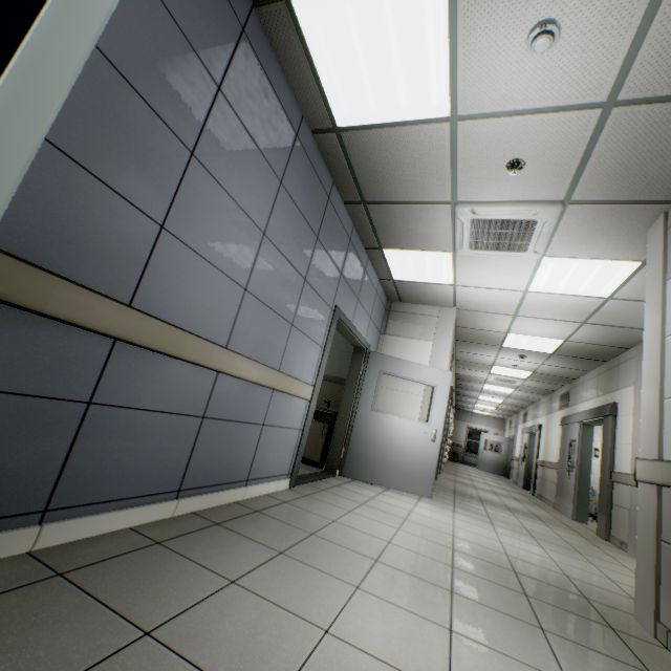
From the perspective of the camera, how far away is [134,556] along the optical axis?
5.32 feet

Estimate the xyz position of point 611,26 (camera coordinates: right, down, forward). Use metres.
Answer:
(1.54, -1.72, 1.87)

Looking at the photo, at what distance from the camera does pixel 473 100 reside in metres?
2.45

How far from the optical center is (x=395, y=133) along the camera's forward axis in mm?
2885

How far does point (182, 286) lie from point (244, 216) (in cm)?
75

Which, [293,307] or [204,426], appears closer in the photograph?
[204,426]

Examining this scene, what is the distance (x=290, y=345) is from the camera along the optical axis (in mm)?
3334

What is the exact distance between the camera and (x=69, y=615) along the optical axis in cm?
116

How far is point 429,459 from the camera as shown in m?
5.33

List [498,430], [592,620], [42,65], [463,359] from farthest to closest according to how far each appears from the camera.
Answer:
[498,430] → [463,359] → [592,620] → [42,65]

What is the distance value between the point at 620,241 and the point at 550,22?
2.47 m

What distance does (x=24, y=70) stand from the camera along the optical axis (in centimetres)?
59

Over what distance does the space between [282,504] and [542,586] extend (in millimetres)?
2201

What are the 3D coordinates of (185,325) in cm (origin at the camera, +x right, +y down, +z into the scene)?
(-93, -6, 208)

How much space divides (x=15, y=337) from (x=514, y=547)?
4.57 m

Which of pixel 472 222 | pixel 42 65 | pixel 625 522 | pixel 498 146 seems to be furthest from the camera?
pixel 625 522

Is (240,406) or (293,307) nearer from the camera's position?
(240,406)

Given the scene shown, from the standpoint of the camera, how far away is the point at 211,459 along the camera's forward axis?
2486mm

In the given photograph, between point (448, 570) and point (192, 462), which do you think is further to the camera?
point (448, 570)

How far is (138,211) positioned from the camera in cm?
170

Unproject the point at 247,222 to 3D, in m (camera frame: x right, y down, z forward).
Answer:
(-0.65, -0.83, 2.48)

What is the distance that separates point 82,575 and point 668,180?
4.51 meters

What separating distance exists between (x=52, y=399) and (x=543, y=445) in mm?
12819
